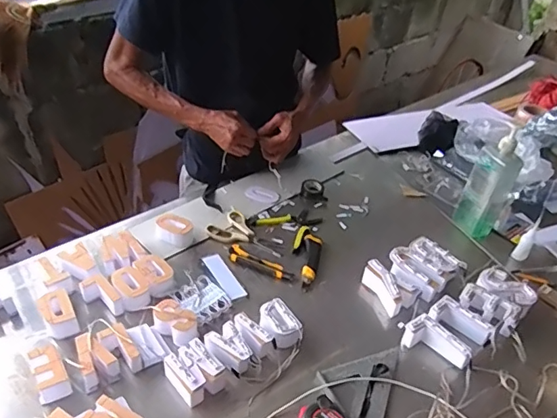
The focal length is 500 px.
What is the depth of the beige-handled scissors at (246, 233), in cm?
114.8
